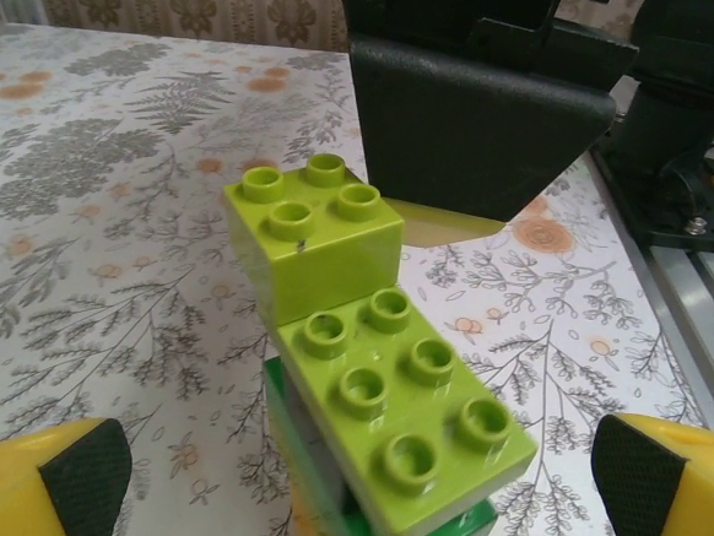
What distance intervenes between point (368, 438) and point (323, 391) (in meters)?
0.013

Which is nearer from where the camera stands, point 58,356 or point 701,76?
point 58,356

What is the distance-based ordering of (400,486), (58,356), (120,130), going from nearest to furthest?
1. (400,486)
2. (58,356)
3. (120,130)

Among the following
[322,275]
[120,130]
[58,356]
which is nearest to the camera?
[322,275]

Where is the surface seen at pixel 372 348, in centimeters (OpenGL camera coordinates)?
(0.3, -1.7, -10.0)

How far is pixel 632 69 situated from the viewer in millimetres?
329

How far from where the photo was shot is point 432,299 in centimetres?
26.6

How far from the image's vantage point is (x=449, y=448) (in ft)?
0.279

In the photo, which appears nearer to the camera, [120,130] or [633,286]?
[633,286]

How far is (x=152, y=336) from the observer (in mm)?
235

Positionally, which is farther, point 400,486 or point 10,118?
point 10,118

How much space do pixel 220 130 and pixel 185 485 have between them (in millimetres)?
312

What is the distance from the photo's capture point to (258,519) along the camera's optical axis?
173 mm

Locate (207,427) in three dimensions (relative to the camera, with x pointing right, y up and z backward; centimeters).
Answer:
(-6.3, -6.7, -20.0)

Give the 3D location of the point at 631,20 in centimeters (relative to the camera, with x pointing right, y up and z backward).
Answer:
(33.9, 30.6, -58.7)

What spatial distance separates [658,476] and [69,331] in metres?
0.248

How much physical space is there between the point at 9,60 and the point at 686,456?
676mm

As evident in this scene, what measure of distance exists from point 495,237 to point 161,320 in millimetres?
209

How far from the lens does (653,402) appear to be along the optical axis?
222 mm

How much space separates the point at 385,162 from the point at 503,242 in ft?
0.714

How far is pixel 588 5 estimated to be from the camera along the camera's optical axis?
584 mm

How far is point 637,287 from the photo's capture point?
283 millimetres

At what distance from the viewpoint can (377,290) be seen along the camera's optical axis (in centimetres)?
11.1
